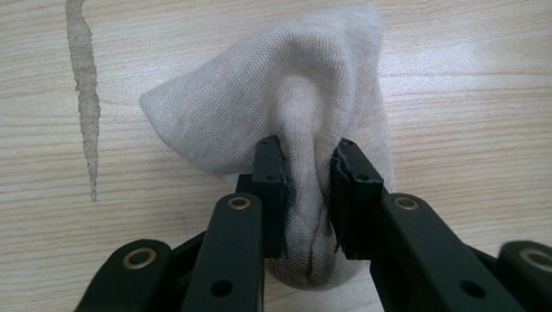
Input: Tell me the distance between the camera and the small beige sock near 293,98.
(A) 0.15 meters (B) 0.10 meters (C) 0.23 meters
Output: (B) 0.10 meters
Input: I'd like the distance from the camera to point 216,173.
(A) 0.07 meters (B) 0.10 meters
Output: (B) 0.10 meters
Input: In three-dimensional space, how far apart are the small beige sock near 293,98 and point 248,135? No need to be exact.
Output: 0.02 meters
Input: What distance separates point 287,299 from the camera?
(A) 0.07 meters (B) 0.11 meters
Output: (B) 0.11 meters
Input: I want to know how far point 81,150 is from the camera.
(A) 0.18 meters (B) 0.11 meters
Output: (B) 0.11 meters
